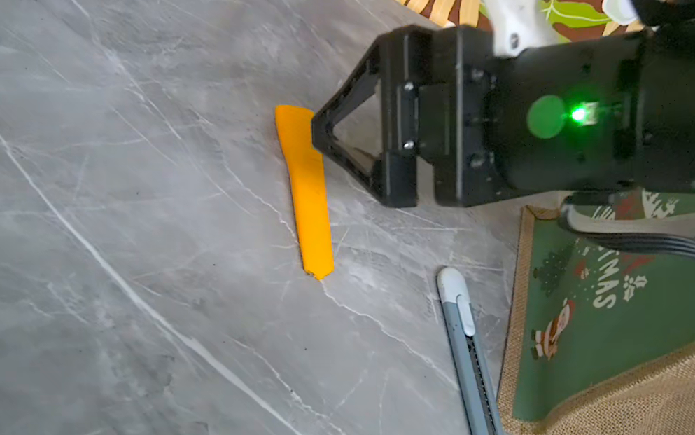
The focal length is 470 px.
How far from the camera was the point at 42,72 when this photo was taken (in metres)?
0.334

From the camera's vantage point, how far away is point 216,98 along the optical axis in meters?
0.392

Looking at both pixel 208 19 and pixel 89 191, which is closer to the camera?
pixel 89 191

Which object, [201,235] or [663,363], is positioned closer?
[663,363]

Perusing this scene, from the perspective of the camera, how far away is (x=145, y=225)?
1.018 feet

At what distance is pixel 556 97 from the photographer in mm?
182

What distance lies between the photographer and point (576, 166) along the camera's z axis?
7.14 inches

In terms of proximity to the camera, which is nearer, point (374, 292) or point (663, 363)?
point (663, 363)

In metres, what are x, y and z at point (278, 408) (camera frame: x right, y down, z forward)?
(-0.041, 0.112, 0.286)

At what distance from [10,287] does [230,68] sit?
22.8cm

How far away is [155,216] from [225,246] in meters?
0.046

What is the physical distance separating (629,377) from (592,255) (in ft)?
0.396

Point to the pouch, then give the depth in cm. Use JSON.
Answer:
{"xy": [635, 351], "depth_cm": 27.9}

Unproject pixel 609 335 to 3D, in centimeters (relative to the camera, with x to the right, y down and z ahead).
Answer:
(18.6, 7.8, 30.9)

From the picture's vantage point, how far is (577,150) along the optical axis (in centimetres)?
17.8

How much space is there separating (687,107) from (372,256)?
0.845 feet

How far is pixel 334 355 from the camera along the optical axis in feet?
1.056

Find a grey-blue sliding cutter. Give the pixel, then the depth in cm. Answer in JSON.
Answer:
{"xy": [476, 374], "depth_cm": 35.5}

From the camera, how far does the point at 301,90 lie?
44.1 cm
